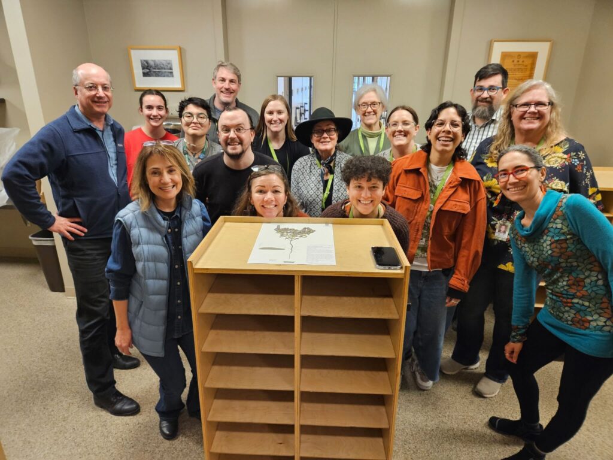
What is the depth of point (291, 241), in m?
1.268
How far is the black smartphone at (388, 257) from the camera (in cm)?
114.5
